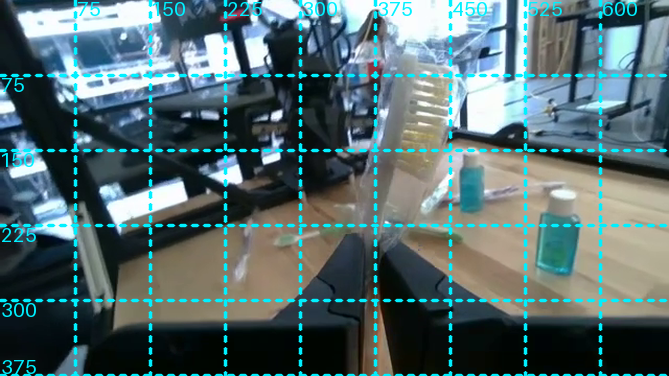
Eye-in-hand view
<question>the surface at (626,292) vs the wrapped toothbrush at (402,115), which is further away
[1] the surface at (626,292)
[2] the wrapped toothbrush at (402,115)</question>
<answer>1</answer>
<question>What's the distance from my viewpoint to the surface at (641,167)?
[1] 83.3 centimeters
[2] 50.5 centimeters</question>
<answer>2</answer>
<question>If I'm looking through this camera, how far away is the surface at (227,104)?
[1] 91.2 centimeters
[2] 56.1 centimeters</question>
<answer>1</answer>
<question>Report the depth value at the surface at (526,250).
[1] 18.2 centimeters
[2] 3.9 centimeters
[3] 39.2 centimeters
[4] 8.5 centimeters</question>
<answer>3</answer>
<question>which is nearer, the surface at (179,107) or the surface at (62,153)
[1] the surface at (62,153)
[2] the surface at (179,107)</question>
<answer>1</answer>
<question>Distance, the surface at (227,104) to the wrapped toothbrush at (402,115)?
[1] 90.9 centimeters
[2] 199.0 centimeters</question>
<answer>1</answer>
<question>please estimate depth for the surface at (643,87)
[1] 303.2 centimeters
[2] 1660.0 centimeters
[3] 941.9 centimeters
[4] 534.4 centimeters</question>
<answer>1</answer>
